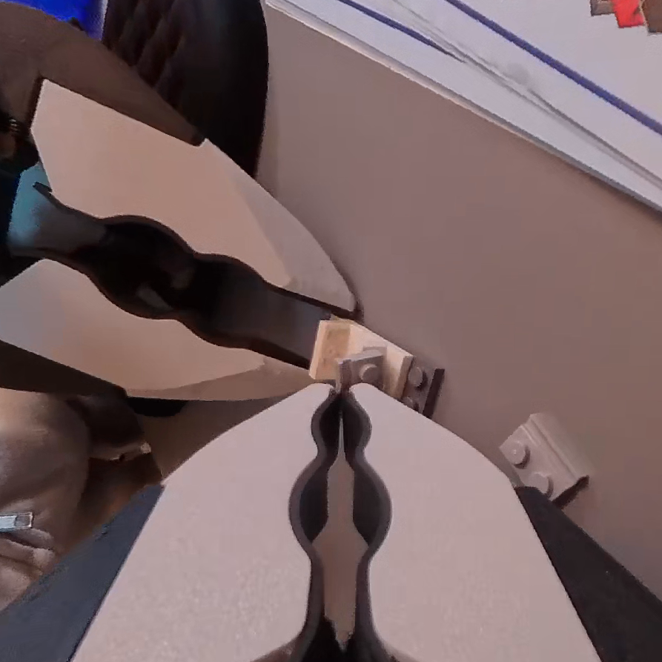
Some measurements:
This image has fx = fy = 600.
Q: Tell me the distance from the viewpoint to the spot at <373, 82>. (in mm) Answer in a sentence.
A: Measured from the camera, the spot at <373, 82> is 166 mm away.
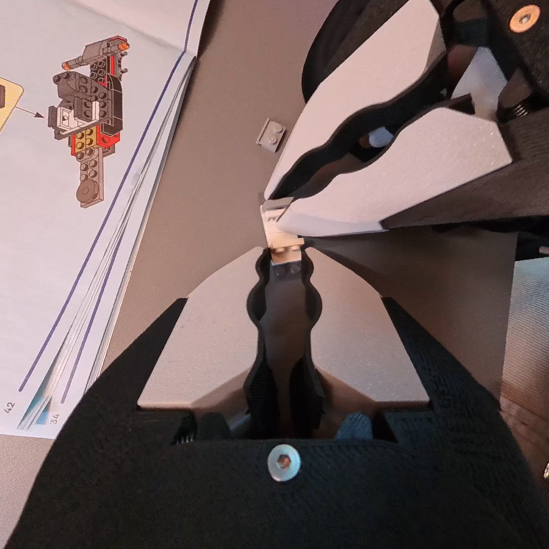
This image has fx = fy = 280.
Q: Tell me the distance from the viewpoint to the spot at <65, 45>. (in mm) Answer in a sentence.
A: Measured from the camera, the spot at <65, 45> is 143 mm away.
